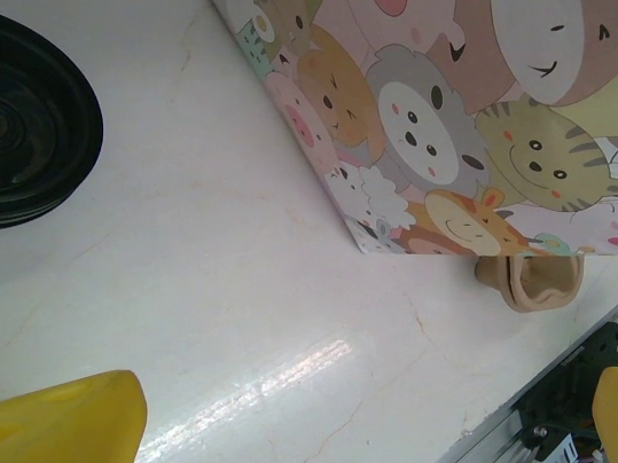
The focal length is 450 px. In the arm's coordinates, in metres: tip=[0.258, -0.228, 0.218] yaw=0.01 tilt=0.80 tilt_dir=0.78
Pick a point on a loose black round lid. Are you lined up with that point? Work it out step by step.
Loose black round lid: pixel (33, 123)
Going straight down, the gripper lands at: (158, 312)
Error right in the image ≈ -0.061 m
Error up in the image ≈ 0.093 m
Image right, in the arm's axes = (cos(yaw), sin(yaw)) = (cos(0.01), sin(0.01)) = (1.000, 0.010)
Image up, in the arm's axes = (-sin(yaw), cos(yaw)) = (-0.010, 1.000)
Move = error right · image right + error up · image up = -0.061 · (1.000, 0.010) + 0.093 · (-0.010, 1.000) = (-0.062, 0.092) m
Target = tip + move = (0.258, -0.228) + (-0.062, 0.092) = (0.196, -0.136) m
Length of the move = √((-0.062)² + 0.092²) = 0.111 m
Lined up (within 0.02 m)? 0.111 ≥ 0.02, so no
